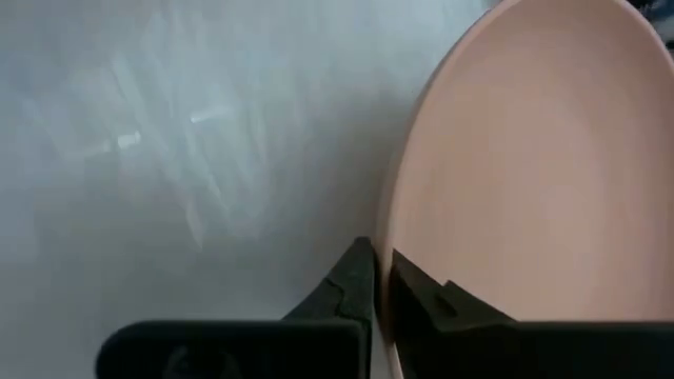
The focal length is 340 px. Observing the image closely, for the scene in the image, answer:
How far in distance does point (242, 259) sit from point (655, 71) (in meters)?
0.20

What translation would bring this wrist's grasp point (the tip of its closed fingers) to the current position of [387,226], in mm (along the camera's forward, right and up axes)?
(-17, 2, 9)

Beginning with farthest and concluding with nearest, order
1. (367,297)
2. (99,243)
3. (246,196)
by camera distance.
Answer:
(246,196)
(99,243)
(367,297)

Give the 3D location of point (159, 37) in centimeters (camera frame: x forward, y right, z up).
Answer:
(10.1, -5.4, 4.6)

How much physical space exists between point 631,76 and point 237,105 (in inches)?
6.80

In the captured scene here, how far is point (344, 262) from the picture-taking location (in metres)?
0.09

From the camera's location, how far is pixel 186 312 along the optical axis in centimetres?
10.1

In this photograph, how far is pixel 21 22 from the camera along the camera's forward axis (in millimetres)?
85

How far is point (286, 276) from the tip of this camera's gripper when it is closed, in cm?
3.2

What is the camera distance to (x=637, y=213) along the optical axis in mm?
170

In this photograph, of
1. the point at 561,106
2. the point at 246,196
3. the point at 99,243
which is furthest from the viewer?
the point at 561,106

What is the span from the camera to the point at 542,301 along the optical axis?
0.504ft

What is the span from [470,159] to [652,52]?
10.1 cm

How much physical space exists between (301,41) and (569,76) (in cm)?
11.6

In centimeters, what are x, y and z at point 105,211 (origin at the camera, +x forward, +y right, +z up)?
(9.2, -6.3, -0.5)

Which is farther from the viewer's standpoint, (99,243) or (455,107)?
(455,107)

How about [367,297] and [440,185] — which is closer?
[367,297]

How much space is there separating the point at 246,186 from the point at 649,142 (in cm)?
19.1

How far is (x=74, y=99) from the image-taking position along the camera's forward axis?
89 millimetres

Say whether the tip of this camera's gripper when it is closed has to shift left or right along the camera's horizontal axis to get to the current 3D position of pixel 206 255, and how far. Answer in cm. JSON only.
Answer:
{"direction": "left", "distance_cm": 5.1}

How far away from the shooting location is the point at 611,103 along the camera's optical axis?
15.7 centimetres

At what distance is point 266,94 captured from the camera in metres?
0.12

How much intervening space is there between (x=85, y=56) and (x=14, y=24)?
0.58 inches

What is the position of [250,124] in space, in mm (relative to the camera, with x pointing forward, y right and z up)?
(114, -30, 22)

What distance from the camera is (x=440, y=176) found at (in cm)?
12.7

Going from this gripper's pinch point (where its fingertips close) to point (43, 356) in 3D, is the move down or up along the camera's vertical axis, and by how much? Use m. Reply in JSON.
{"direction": "down", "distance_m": 0.022}

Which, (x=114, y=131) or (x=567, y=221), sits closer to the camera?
(x=114, y=131)
